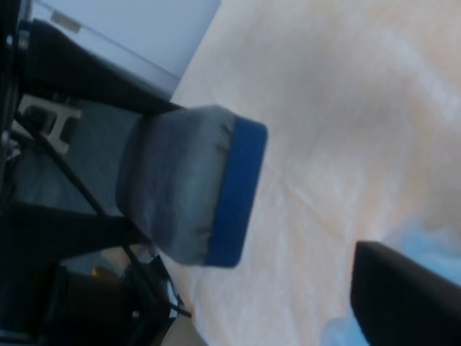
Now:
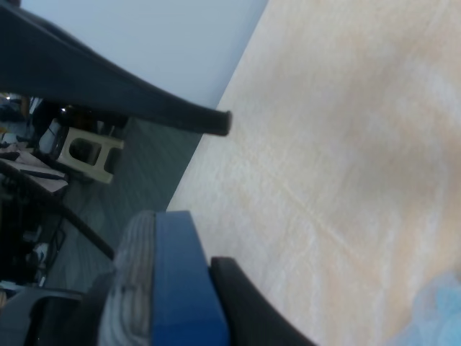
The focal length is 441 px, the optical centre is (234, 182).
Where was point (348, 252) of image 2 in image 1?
[314, 212]
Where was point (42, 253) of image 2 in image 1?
out of view
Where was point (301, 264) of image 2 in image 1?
[268, 225]
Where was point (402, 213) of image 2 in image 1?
[367, 174]
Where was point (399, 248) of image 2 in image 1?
[363, 206]
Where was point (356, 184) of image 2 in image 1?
[323, 148]
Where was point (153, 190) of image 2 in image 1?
[112, 164]
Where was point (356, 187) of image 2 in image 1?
[324, 150]
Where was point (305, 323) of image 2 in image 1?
[270, 280]
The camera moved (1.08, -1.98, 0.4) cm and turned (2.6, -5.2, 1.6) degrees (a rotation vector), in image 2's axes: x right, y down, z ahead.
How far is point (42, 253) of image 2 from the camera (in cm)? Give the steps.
In image 1: out of view, so can't triangulate
Depth ≈ 425.9 cm
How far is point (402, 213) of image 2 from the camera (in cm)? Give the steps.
In image 1: (367, 174)
Lens distortion: small
Corrected for the turn = (367, 174) rotated by (-2.6, 5.2, -1.6) degrees = (412, 190)
Shift in y = 190 − 213 = -23 px
Pixels from centre = 190 − 182 = 8 px
Depth = (focal length × move down − pixels from centre × move ahead) ÷ shift = (441 × (-1.98) − 8 × 0.4) ÷ (-23) = (-873.18 − 3.2) ÷ (-23) = -876.38 ÷ (-23) = 38.1 cm
